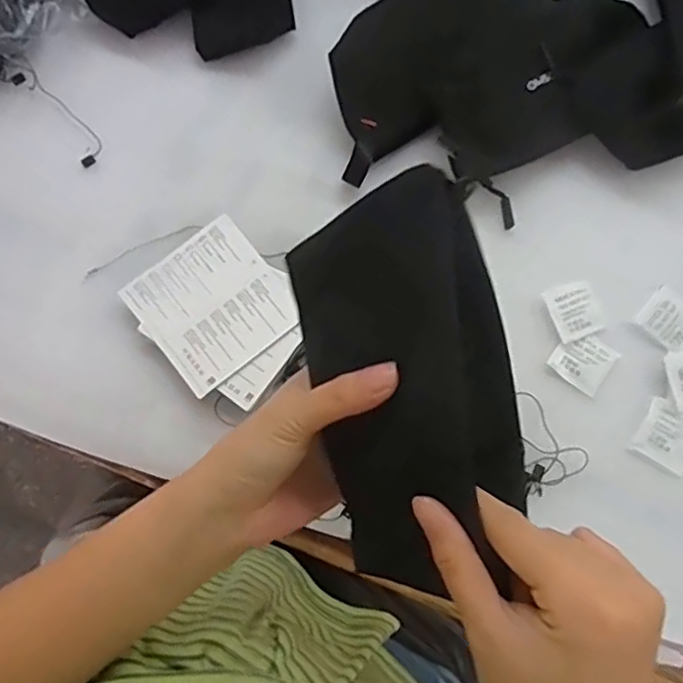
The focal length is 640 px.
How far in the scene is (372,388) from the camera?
268 millimetres

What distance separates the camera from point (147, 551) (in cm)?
31.4

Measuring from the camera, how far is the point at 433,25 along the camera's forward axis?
0.47 metres

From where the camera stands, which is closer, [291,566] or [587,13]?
[291,566]

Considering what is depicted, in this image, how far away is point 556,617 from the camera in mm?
231

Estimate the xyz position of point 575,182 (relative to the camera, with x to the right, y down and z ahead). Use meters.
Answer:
(0.178, -0.121, 0.491)

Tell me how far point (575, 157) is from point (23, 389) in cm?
44.7

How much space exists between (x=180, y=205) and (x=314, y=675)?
0.34m

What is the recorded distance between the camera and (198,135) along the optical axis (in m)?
0.51

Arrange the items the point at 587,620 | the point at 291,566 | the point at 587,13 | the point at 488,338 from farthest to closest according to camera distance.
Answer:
the point at 587,13, the point at 291,566, the point at 488,338, the point at 587,620

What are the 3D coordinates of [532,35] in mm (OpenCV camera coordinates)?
(141, -227, 478)

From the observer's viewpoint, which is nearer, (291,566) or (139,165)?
(291,566)

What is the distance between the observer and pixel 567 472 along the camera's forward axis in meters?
0.44

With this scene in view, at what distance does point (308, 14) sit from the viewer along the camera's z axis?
516 millimetres

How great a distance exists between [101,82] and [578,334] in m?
0.41

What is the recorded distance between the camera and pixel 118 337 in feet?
1.52

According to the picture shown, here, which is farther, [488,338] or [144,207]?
[144,207]

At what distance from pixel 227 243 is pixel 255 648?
0.27 m

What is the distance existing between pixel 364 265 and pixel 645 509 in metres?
0.29

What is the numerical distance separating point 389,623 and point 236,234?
0.29 m

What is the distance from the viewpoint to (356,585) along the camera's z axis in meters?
0.45

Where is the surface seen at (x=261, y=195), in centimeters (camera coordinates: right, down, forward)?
(-6.1, -11.1, 49.2)

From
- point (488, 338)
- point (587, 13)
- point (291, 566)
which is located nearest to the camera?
point (488, 338)
